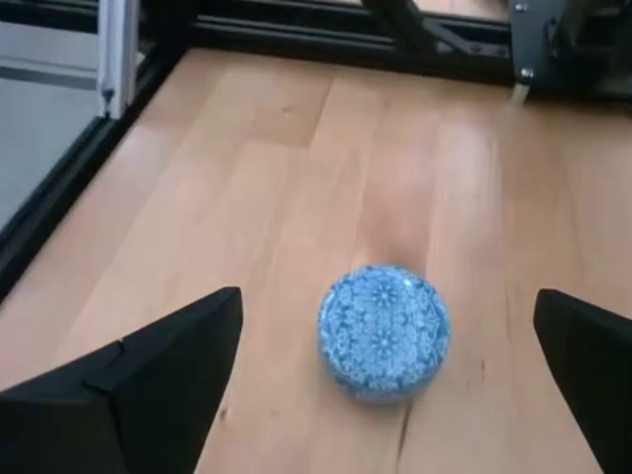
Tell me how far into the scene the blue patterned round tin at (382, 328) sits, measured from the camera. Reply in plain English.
19.1 centimetres.
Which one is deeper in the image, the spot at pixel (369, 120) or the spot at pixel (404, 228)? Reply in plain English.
I'd go with the spot at pixel (369, 120).
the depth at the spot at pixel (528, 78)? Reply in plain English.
Its depth is about 32.1 centimetres.
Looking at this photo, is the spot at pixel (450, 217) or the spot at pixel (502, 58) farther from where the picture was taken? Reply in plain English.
That's the spot at pixel (502, 58).
